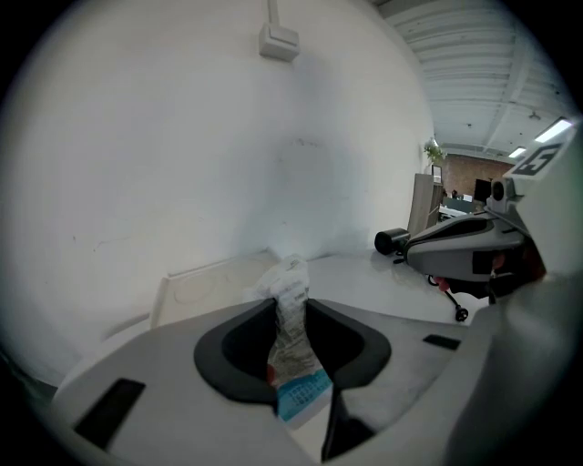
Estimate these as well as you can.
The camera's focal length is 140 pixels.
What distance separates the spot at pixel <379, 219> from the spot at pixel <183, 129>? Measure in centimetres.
73.4 cm

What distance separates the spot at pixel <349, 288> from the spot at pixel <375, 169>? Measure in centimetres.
46.3 cm

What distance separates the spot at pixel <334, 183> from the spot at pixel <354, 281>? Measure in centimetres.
27.3 cm

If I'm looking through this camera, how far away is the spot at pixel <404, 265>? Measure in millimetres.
324 mm

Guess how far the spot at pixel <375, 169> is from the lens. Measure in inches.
18.2 in

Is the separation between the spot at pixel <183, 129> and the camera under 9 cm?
no

